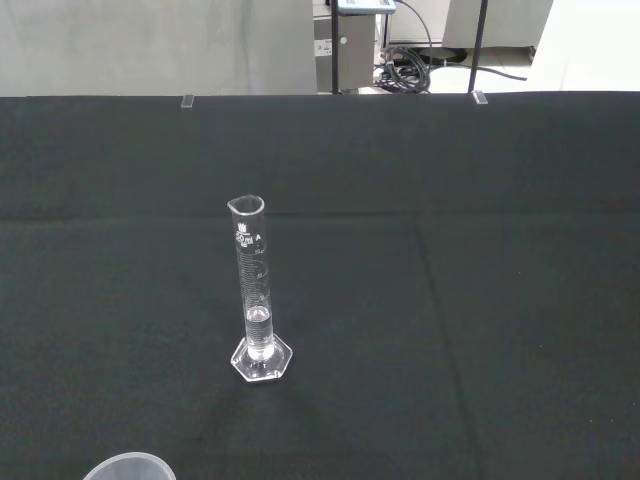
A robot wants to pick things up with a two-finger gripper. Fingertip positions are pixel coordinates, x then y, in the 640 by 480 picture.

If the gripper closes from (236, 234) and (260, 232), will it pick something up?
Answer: No

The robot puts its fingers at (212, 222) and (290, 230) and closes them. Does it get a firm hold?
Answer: Yes

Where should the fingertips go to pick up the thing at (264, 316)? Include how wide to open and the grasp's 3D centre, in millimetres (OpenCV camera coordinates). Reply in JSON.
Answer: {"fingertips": [[218, 235], [278, 230]], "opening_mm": 50, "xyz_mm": [-62, -6, 511]}

